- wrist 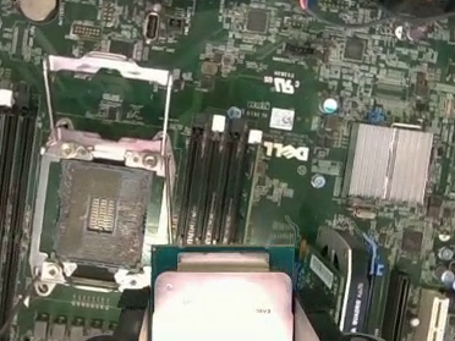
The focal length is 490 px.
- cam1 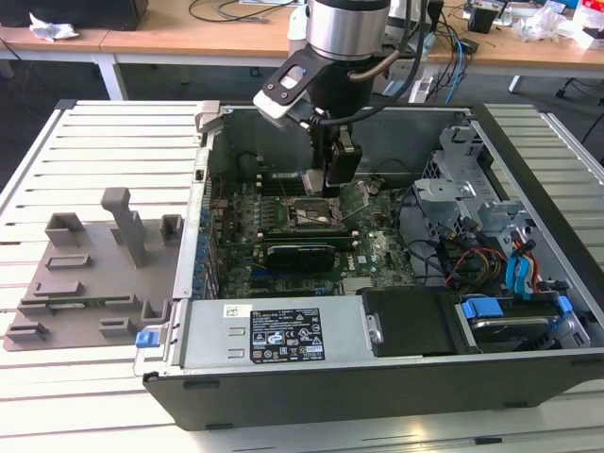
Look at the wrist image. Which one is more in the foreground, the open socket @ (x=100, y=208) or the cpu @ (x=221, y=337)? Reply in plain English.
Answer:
The cpu is in front.
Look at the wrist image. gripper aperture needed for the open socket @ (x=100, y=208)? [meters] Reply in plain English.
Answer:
0.077 m or so.
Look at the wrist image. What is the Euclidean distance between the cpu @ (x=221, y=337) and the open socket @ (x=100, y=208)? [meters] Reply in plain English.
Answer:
They're about 0.150 m apart.
